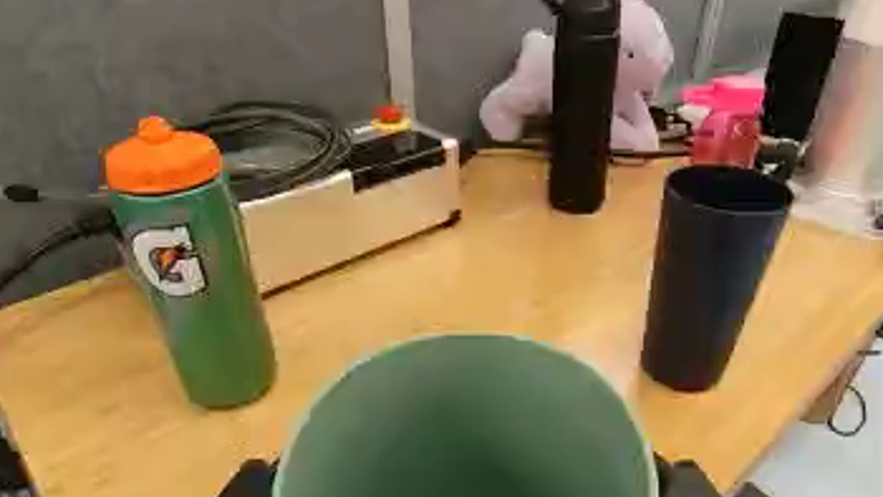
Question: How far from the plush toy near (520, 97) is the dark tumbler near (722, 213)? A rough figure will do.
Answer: 587 mm

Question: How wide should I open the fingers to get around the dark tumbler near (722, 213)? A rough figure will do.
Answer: 74 mm

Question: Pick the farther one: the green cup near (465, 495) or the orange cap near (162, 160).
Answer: The orange cap

